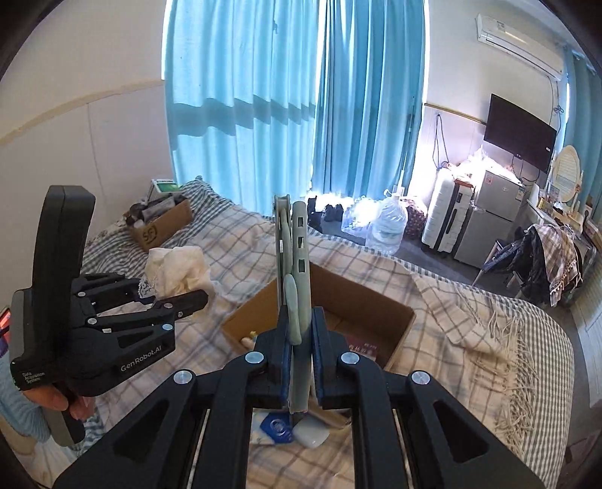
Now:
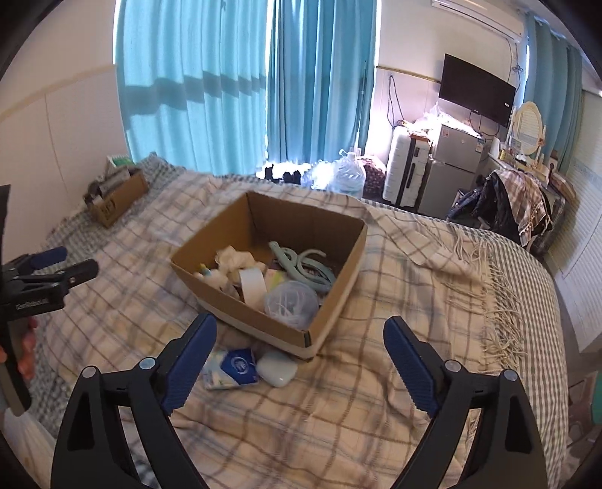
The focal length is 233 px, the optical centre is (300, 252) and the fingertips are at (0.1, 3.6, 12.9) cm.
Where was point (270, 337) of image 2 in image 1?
[308, 408]
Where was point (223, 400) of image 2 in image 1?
[259, 455]
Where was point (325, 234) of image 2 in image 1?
[375, 315]
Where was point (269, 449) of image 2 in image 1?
out of view
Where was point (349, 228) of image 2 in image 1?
[399, 317]
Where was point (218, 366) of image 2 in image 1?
[258, 426]
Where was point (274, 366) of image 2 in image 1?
[309, 430]
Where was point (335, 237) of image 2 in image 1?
[383, 318]
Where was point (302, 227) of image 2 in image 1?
[352, 302]
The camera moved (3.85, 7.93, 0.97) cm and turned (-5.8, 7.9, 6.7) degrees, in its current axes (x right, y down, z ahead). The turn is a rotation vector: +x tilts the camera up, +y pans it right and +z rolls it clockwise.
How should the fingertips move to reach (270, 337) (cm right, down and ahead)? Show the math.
In image 1: (308, 408)
Lens distortion: too large to triangulate
Depth ≈ 26.7 cm
Right of the camera ≈ -3.7 cm
Down from the camera ≈ 10.3 cm
Offset = (right, down, depth) - fingertips = (-3.7, 10.3, 26.7) - (0.1, 3.6, 12.9) = (-3.8, 6.7, 13.8) cm
Between the fingers? no
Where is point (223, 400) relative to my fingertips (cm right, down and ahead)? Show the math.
In image 1: (259, 455)
Lens distortion: too large to triangulate
Depth ≈ 23.7 cm
Right of the camera ≈ -9.7 cm
Down from the camera ≈ 18.7 cm
Offset = (right, down, depth) - fingertips = (-9.7, 18.7, 23.7) - (0.1, 3.6, 12.9) = (-9.8, 15.1, 10.8) cm
Between the fingers? no
